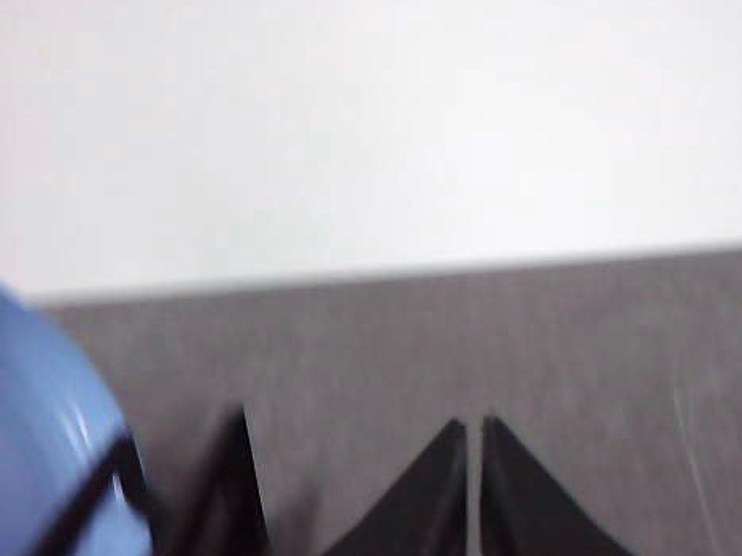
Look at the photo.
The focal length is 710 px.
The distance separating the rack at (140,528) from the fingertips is 28.3 cm.
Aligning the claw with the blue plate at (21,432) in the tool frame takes 21.4 cm left and 12.4 cm down.
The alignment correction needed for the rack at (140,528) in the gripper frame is 15.6 cm left and 16.5 cm down.
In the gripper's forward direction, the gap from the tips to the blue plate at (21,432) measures 18.8 cm.
